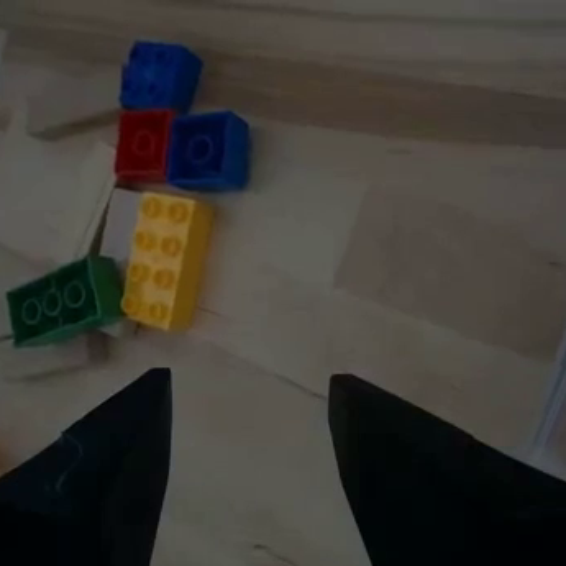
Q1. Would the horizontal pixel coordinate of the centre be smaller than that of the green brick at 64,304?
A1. no

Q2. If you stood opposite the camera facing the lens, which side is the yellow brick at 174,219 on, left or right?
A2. right

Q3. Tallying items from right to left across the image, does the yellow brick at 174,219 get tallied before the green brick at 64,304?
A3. yes

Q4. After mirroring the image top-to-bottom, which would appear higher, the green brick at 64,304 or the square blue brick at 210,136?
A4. the green brick

